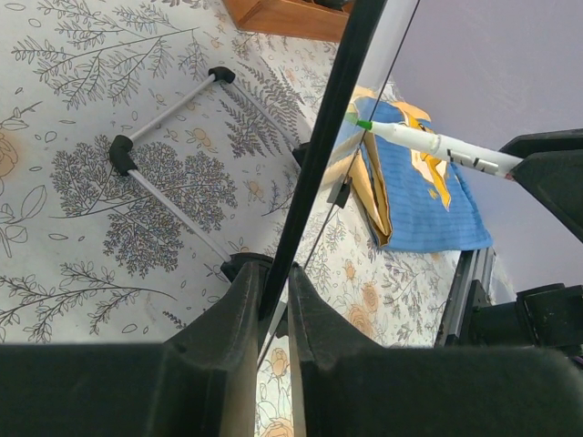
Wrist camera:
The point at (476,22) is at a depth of 27.7 in.
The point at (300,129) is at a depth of 16.2 in.
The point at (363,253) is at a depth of 16.5 in.
